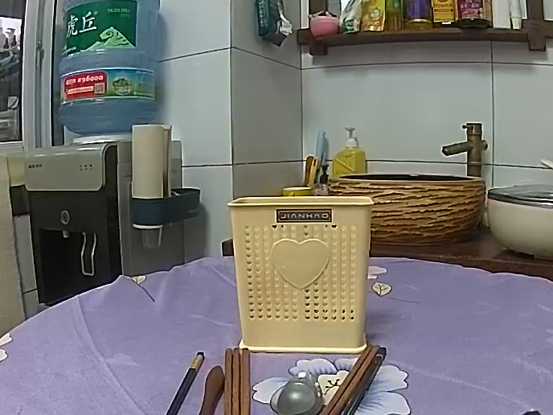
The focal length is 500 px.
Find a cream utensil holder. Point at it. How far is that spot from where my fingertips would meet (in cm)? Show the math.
Where the fingertips would meet: at (315, 414), depth ≈ 12.9 cm
Cream utensil holder: at (301, 252), depth ≈ 47.7 cm
Ahead = object depth - fingertip depth = 47.7 - 12.9 = 34.8 cm
Right of the fingertips ≈ -1.1 cm
Down from the fingertips ≈ -6.1 cm
Distance = √(ahead² + right² + down²) = √(34.8² + (-1.1)² + (-6.1)²) = 35.3 cm
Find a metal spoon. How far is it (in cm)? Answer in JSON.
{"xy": [296, 400], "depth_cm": 38.3}
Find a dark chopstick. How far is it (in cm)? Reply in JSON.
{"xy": [176, 404], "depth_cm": 39.3}
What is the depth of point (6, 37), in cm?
107.7
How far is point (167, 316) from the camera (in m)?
0.618
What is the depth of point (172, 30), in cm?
116.2
